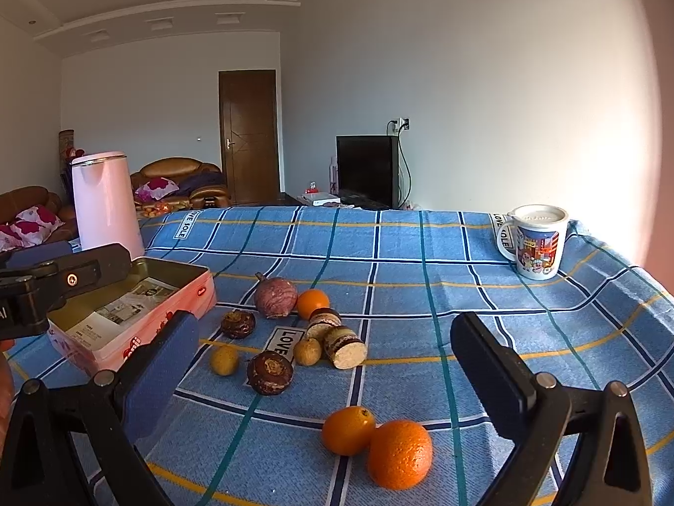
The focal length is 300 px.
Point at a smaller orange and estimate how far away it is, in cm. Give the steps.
Pixel: (314, 299)
Opposite edges: (297, 311), (324, 293)
Apparent span = √((324 - 297)² + (311 - 293)²) = 32 px
Real span ≈ 3.6 cm
Distance = focal length · real span / apparent span = 300 · 3.6 / 32 = 33.8 cm
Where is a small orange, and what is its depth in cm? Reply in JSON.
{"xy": [401, 448], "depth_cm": 13.1}
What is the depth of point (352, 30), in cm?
213.6
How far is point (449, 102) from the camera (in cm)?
139.2
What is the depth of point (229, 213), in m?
0.599
